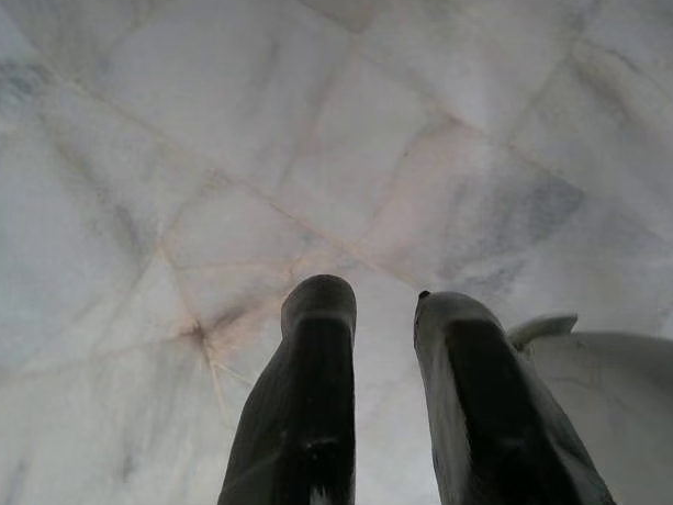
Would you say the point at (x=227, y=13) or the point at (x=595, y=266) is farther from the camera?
My answer is the point at (x=227, y=13).

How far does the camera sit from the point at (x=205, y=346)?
0.663 m from the camera.

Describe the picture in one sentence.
Two dark gripper fingers point out over a pale marble-look floor with brownish seams, and a pale rounded object with a small raised tab is partly visible at the lower right.

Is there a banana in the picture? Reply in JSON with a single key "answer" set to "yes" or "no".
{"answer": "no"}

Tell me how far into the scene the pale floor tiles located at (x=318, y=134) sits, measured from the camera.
About 0.672 m from the camera.

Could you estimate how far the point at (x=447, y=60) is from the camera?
Roughly 0.664 m from the viewpoint.

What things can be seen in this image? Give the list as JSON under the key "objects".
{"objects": ["two dark gripper fingers", "marble-look floor", "pale rounded object with a small raised tab"]}

